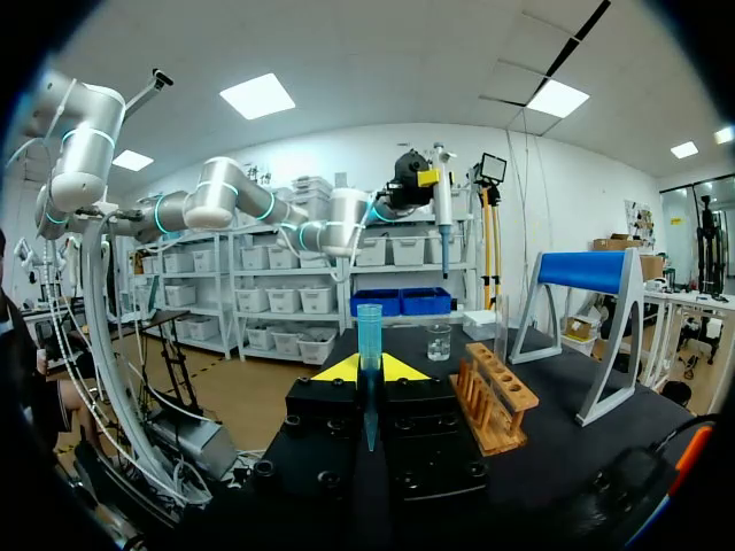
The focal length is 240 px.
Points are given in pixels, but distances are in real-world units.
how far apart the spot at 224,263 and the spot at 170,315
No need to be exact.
roughly 4ft
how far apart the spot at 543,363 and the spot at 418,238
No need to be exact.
roughly 5ft
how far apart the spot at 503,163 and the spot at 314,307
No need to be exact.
roughly 7ft
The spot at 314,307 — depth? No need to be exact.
roughly 7ft
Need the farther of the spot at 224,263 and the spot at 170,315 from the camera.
the spot at 224,263
